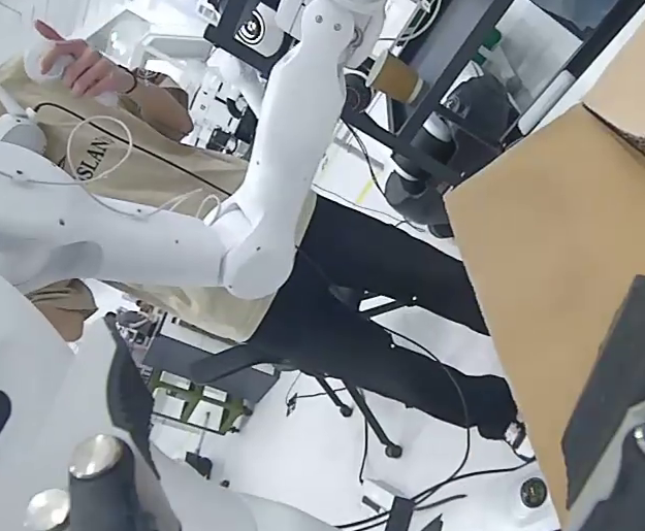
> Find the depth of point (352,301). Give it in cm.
Roughly 107.3 centimetres.
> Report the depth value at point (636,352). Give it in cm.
Roughly 7.8 centimetres.
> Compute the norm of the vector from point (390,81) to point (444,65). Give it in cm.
Roughly 9.8 centimetres.
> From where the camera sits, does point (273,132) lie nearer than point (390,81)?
Yes.
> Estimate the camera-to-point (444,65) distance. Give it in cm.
Roughly 75.1 centimetres.
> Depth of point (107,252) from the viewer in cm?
Roughly 53.5 centimetres.
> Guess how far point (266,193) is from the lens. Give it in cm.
Roughly 57.5 centimetres.
